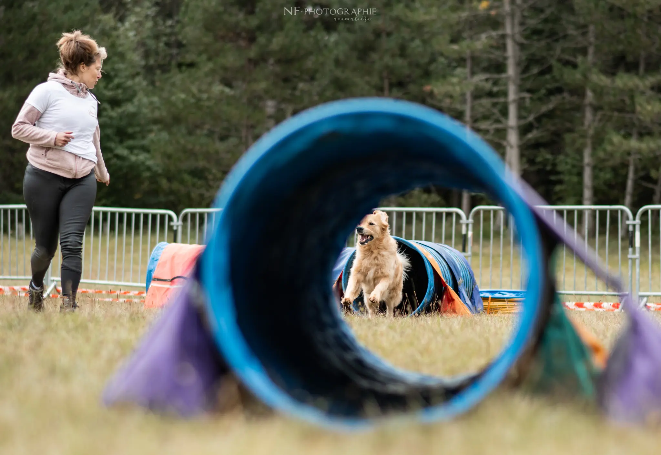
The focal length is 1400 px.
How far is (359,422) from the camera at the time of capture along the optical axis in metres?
4.37

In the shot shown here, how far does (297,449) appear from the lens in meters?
4.14

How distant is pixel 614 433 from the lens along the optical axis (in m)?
4.50

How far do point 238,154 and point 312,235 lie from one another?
37.7 meters

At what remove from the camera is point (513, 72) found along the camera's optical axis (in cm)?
4047

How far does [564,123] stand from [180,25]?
525 inches

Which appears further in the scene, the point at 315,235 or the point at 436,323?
the point at 436,323

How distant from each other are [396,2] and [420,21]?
21.0 ft

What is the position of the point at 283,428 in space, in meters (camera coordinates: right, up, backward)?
(-0.15, -0.64, -4.45)

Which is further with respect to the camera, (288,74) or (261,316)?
(288,74)

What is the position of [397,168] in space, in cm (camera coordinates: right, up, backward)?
(34, 30, -714)

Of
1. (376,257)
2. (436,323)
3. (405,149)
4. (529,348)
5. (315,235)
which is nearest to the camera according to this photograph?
(529,348)

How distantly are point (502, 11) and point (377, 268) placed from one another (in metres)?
26.5

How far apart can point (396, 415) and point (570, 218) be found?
42144 mm

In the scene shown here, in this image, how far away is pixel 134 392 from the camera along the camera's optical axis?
494cm

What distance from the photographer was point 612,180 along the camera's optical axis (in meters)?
47.7

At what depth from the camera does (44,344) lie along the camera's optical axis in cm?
730

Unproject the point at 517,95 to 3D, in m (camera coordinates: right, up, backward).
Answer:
(5.43, 3.84, -40.75)

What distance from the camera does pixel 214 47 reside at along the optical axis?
4178cm

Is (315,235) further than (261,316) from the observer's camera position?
Yes

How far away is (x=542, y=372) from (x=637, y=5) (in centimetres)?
3238

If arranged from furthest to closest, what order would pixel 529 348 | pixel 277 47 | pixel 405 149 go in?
1. pixel 277 47
2. pixel 405 149
3. pixel 529 348

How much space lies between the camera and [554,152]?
177 feet
